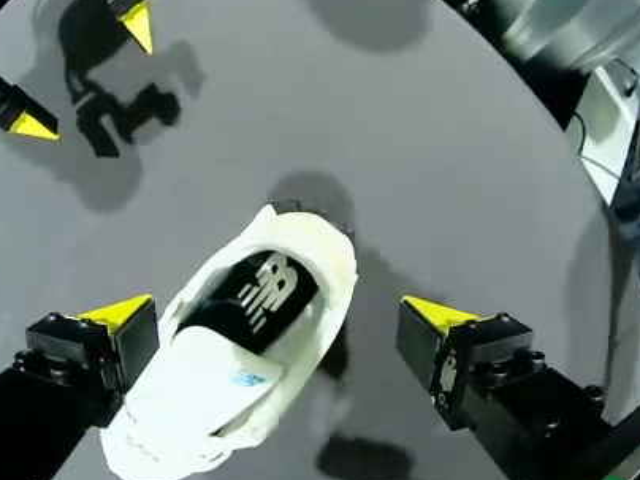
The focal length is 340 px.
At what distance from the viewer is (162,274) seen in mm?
262

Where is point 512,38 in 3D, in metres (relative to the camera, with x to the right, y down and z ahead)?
(0.409, -0.385, 0.511)

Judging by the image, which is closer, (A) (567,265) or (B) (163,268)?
(B) (163,268)

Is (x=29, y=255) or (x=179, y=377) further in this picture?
(x=29, y=255)

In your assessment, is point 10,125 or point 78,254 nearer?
point 10,125

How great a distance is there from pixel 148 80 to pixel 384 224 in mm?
259

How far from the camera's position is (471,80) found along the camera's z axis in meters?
0.29

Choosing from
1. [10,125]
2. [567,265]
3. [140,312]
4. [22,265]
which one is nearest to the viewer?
[140,312]

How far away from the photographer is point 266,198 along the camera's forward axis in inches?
10.73

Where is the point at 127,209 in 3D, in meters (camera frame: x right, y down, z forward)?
(-0.168, -0.021, 0.260)

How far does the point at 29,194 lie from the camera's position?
247mm

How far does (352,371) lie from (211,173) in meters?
0.21

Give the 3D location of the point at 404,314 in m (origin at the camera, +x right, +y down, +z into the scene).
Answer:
(0.028, 0.025, 0.106)

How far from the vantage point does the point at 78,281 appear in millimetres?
253

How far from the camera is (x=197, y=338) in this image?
0.17m

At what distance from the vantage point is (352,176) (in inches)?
11.02

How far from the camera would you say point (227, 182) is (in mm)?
270

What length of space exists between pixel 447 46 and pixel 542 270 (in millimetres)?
255

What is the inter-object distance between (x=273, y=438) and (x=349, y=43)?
14.87 inches

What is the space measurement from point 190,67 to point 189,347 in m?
0.25

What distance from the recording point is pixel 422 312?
9.7cm

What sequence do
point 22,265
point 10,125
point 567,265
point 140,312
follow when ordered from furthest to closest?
point 567,265
point 22,265
point 10,125
point 140,312

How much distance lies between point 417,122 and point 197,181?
204 mm
